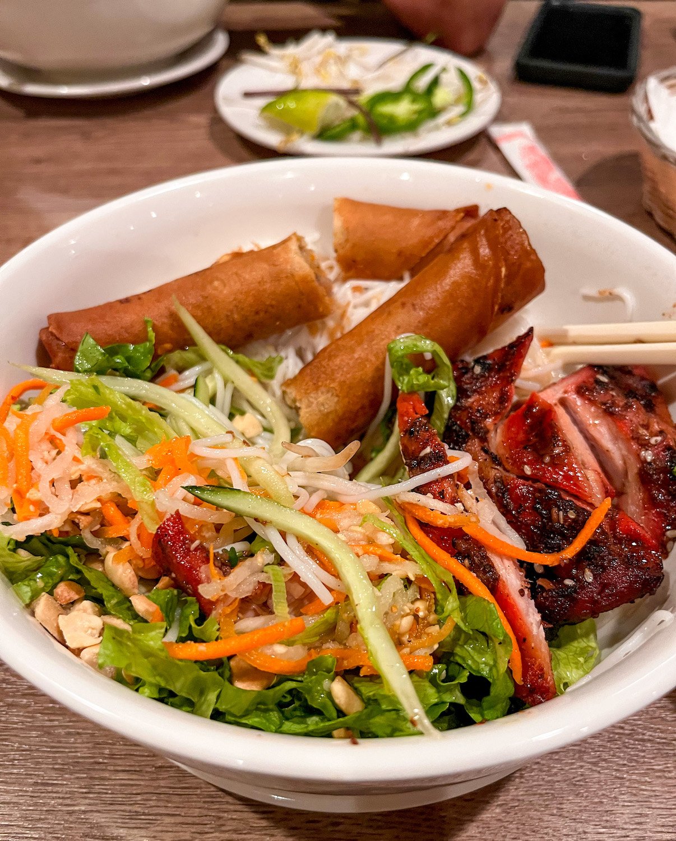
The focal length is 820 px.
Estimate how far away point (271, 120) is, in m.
0.44
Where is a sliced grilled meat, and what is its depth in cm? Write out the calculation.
Location: (477, 556)
Opposite edges: (399, 394), (553, 694)
Size in pixels = sqrt((553 - 399)^2 + (694 - 394)^2) = 337 px
Physical size: about 8.9 cm
Distance from the camera = focal length * physical size / size in pixels = 820 * 8.9 / 337 = 21.7 cm
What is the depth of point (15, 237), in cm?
37.5
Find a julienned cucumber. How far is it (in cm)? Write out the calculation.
Location: (349, 578)
Opposite edges: (208, 485), (437, 733)
Size in pixels = sqrt((437 - 208)^2 + (733 - 485)^2) = 338 px
Physical size: about 8.4 cm
Distance from the camera = focal length * physical size / size in pixels = 820 * 8.4 / 338 = 20.4 cm
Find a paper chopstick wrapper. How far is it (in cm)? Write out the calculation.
Location: (529, 157)
Opposite edges: (494, 123), (579, 198)
Size in pixels = sqrt((579 - 494)^2 + (198 - 123)^2) = 113 px
Physical size: about 6.0 cm
Distance from the camera = focal length * physical size / size in pixels = 820 * 6.0 / 113 = 43.5 cm
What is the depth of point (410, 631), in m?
0.21
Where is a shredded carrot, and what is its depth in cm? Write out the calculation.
Location: (469, 585)
Opposite edges: (408, 514), (521, 682)
Size in pixels = sqrt((521 - 408)^2 + (682 - 514)^2) = 202 px
Physical size: about 5.3 cm
Distance from the camera = focal length * physical size / size in pixels = 820 * 5.3 / 202 = 21.5 cm
